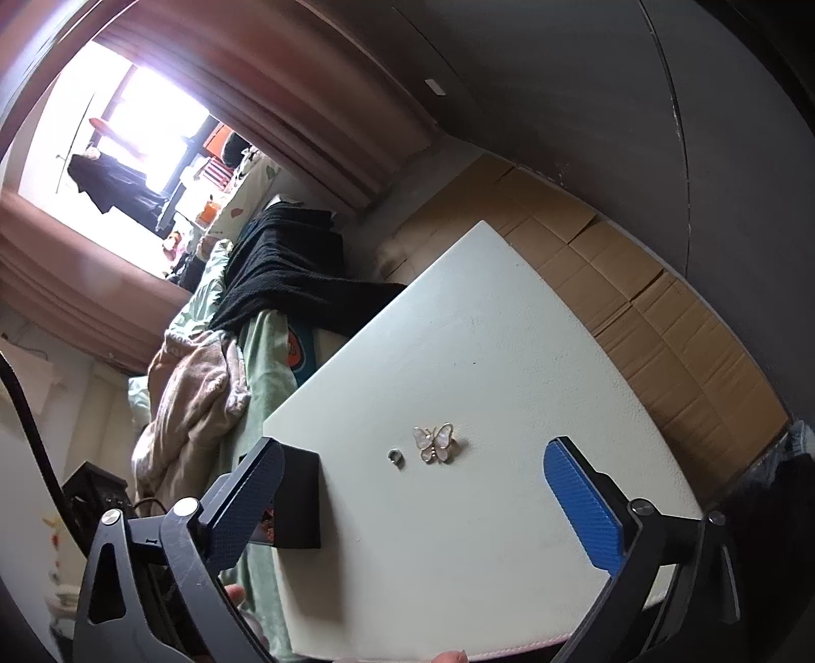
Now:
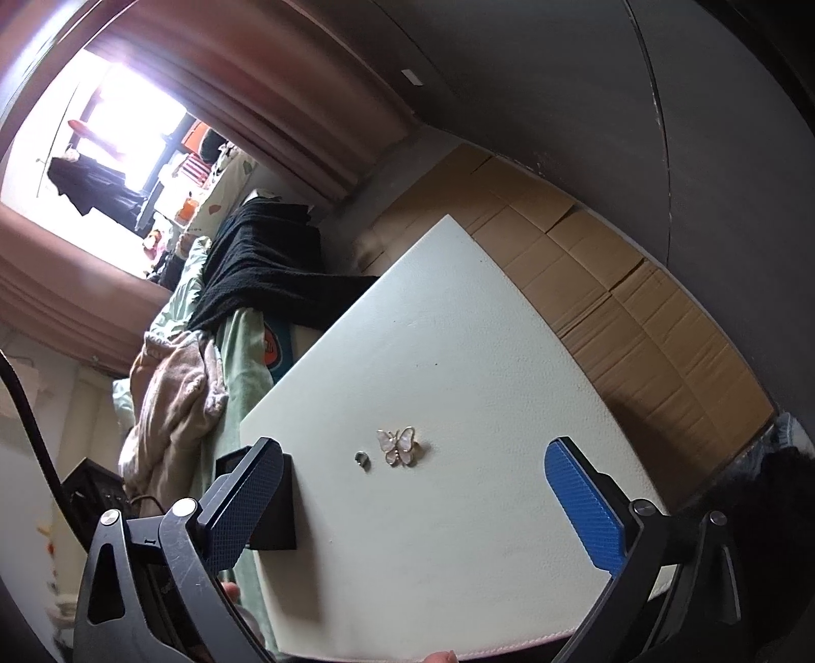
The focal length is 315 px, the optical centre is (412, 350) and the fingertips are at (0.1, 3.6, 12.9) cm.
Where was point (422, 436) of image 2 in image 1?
[460, 433]
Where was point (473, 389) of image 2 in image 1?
[512, 387]
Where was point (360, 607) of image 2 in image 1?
[386, 607]
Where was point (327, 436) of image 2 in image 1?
[359, 435]
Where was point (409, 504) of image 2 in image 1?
[444, 501]
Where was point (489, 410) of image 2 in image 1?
[527, 407]
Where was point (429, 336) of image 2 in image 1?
[466, 336]
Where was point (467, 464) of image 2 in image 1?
[505, 460]
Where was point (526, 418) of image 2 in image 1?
[564, 415]
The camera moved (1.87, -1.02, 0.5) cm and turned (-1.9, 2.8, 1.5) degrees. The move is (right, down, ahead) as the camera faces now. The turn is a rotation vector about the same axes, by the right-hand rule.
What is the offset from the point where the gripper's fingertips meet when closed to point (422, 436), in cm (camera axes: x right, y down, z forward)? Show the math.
Same point in image 1: (460, 433)
Lens distortion: small
Corrected for the turn = (460, 433) rotated by (1.9, -2.8, -1.5) degrees = (446, 420)
Disparity in x = 446 - 422 = 24 px
Pixels from centre = 446 - 412 = 34 px
Depth = (focal length * move right - pixels from centre * move ahead) / disparity = (315 * 1.87 - 34 * 0.5) / 24 = (589.05 - 17) / 24 = 572.05 / 24 = 23.8 cm
Right of the camera = (x - centre x) * depth / focal length = (422 - 412) * 23.8 / 315 = 0.8 cm
Down from the camera = (y - centre y) * depth / focal length = (436 - 350) * 23.8 / 315 = 6.5 cm
From the fingertips = (right, down, depth) - fingertips = (0.8, 6.5, 23.8) - (0.1, 3.6, 12.9) = (0.7, 2.9, 10.9) cm
Between the fingers? no
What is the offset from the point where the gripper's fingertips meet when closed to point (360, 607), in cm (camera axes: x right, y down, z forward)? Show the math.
Same point in image 1: (386, 607)
Lens distortion: too large to triangulate
Depth ~ 20.5 cm
Right of the camera ~ -4.5 cm
Down from the camera ~ 22.5 cm
From the fingertips = (right, down, depth) - fingertips = (-4.5, 22.5, 20.5) - (0.1, 3.6, 12.9) = (-4.6, 18.9, 7.6) cm
Between the fingers? no
